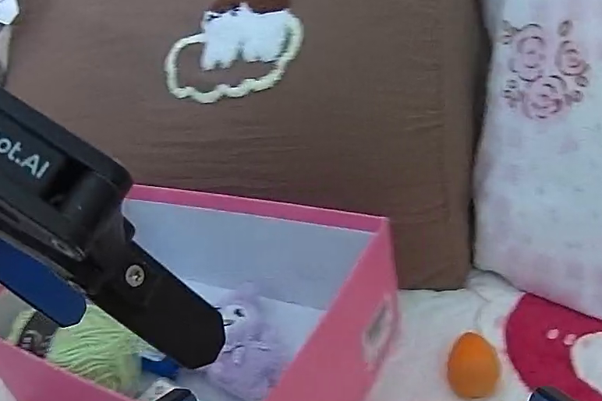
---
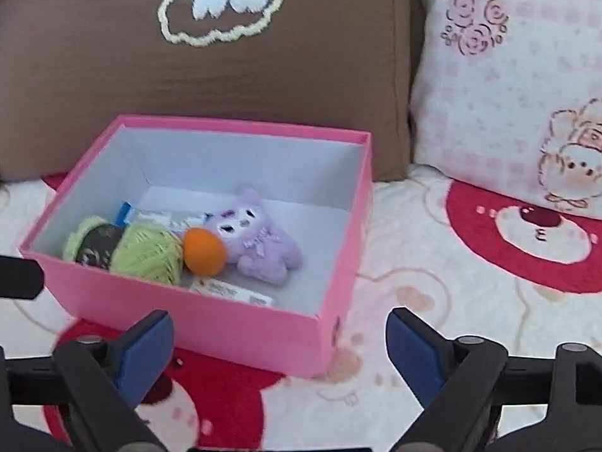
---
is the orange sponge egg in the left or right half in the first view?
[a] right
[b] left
[a] right
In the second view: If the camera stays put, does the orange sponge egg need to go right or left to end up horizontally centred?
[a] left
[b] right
[b] right
